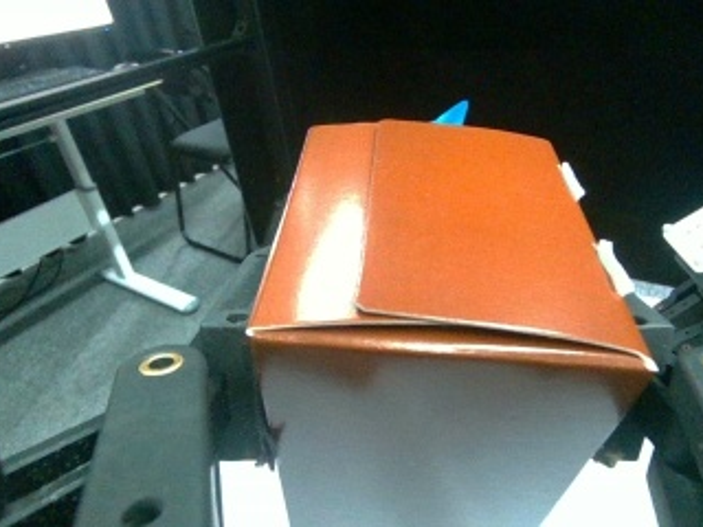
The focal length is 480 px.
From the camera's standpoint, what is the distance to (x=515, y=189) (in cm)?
9.5

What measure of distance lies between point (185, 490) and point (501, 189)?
2.97 inches

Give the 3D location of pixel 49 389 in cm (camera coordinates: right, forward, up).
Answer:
(-88.1, 141.7, -36.9)

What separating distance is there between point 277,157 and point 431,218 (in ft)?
4.889

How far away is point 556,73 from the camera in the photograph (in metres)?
0.999

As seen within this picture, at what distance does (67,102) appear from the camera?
1077 millimetres

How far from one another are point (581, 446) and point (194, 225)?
2226 millimetres

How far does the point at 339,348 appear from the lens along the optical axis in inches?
2.64

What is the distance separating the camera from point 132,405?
6.3 centimetres

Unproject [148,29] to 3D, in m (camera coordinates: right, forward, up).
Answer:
(-0.882, 2.098, 1.018)

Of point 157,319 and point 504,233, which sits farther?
point 157,319

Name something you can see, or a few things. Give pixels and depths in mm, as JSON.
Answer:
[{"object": "carton", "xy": [453, 330], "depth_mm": 68}]

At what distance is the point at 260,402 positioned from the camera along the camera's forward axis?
8.0 centimetres

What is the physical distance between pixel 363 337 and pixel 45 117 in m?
1.217

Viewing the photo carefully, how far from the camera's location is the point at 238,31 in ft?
4.467

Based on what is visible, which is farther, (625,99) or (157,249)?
(157,249)

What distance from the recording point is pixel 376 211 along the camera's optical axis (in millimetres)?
87

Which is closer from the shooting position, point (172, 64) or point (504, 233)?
point (504, 233)
